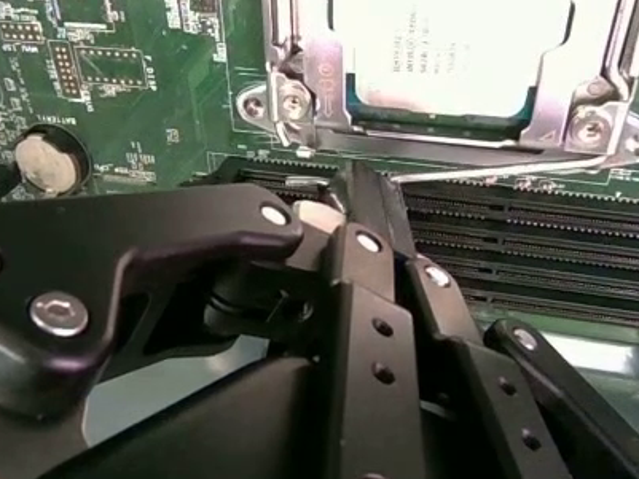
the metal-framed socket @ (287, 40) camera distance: 15 cm.
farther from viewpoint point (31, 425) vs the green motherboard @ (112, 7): The green motherboard @ (112, 7).
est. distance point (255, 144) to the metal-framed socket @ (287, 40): 3 cm.
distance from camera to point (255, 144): 17 cm.
